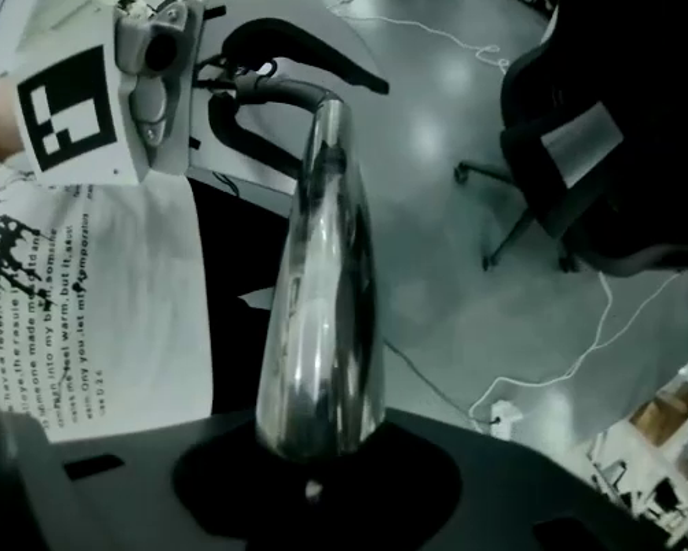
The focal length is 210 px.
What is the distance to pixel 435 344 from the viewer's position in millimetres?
851

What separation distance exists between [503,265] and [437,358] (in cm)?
48.7

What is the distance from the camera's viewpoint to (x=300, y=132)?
1052 mm

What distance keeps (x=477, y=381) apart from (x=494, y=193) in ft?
2.68

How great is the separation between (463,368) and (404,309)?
381 millimetres

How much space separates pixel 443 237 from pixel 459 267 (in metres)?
0.14

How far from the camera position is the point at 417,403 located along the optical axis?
0.86 meters

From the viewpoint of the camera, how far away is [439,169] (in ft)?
2.77

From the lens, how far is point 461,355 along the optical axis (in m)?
0.82

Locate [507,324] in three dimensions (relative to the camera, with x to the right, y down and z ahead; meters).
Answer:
(0.709, 0.189, 0.765)

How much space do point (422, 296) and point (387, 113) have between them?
89.7 cm

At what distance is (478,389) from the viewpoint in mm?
786

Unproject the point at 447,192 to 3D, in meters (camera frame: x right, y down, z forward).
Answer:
(0.445, -0.359, 0.837)

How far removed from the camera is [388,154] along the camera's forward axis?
0.90m

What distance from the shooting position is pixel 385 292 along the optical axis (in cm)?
91.0

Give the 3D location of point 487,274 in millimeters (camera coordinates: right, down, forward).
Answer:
(600, -14, 796)

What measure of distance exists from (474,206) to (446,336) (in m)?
0.56

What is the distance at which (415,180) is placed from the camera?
871 mm
